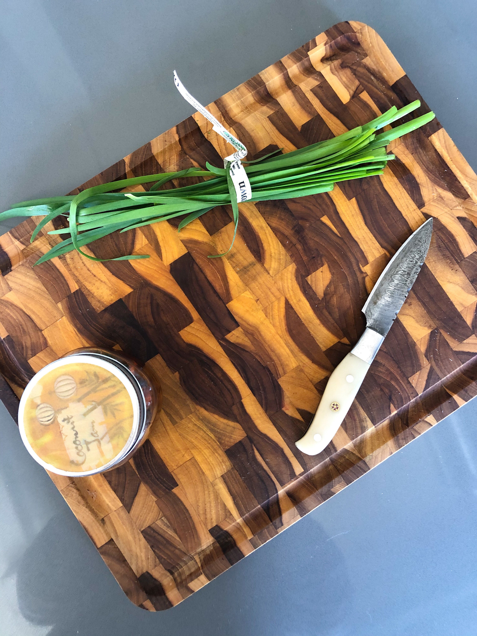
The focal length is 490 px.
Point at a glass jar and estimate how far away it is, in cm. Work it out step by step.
Pixel: (87, 412)
Opposite edges: (25, 444), (156, 380)
Size in the image = √((156 - 25)² + (444 - 380)²) = 146 px
Actual size ≈ 10.0 cm
Distance from the camera = focal length × actual size / size in the image = 490 × 10.0 / 146 = 33.6 cm
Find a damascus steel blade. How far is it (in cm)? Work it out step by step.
Pixel: (397, 280)
Opposite edges: (371, 328), (430, 219)
Size in the image = √((430 - 371)² + (328 - 219)²) = 124 px
Actual size ≈ 9.6 cm
Distance from the camera = focal length × actual size / size in the image = 490 × 9.6 / 124 = 37.9 cm
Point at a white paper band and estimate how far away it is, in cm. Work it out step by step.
Pixel: (231, 139)
Opposite edges: (175, 72), (251, 196)
Size in the image = √((251 - 175)² + (196 - 72)²) = 145 px
Actual size ≈ 10.7 cm
Distance from the camera = focal length × actual size / size in the image = 490 × 10.7 / 145 = 36.2 cm
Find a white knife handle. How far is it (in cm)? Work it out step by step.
Pixel: (340, 394)
Opposite edges: (306, 454), (374, 332)
Size in the image = √((374 - 306)² + (454 - 332)²) = 140 px
Actual size ≈ 10.5 cm
Distance from the camera = focal length × actual size / size in the image = 490 × 10.5 / 140 = 36.8 cm
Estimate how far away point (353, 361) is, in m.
0.374
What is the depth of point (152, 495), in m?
0.384
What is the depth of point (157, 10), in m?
0.451
